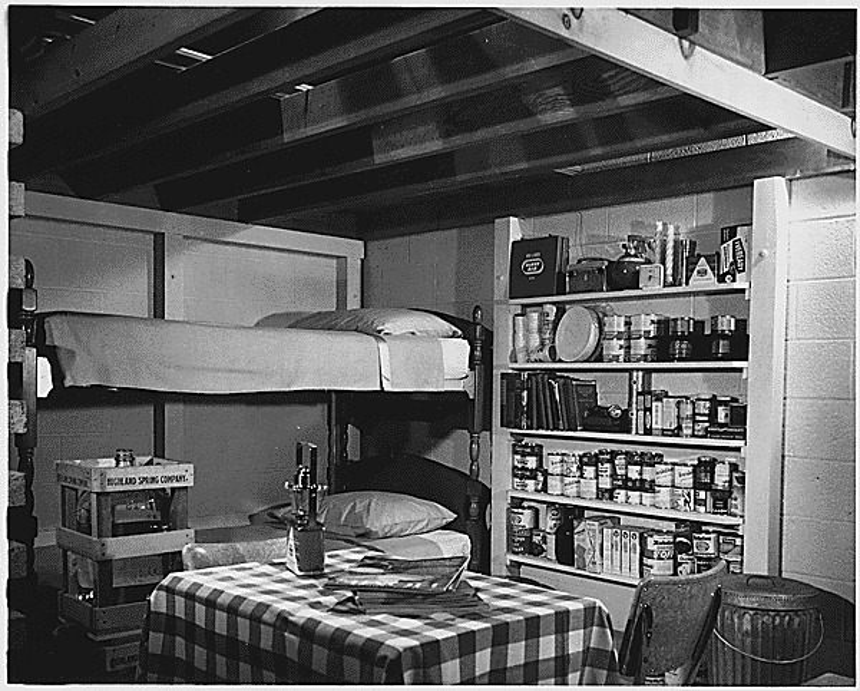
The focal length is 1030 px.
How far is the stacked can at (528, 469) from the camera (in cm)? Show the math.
Endpoints: (528, 442), (528, 492)
Physical span ≈ 21.6 cm
Span in the image = 492 − 442 = 50 px
Depth = focal length × physical span ÷ span in the image = 1030 × 21.6 ÷ 50 = 445.0 cm
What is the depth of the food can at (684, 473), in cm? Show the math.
Endpoints: (683, 462), (683, 488)
Physical span ≈ 10.0 cm
Span in the image = 488 − 462 = 26 px
Depth = focal length × physical span ÷ span in the image = 1030 × 10.0 ÷ 26 = 396.2 cm
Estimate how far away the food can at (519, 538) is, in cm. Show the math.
Endpoints: (521, 525), (521, 554)
Physical span ≈ 12.7 cm
Span in the image = 554 − 525 = 29 px
Depth = focal length × physical span ÷ span in the image = 1030 × 12.7 ÷ 29 = 451.1 cm
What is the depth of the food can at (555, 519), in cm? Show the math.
Endpoints: (555, 505), (553, 534)
Physical span ≈ 12.5 cm
Span in the image = √((555 − 553)² + (534 − 505)²) = 29 px
Depth = focal length × physical span ÷ span in the image = 1030 × 12.5 ÷ 29 = 444.0 cm
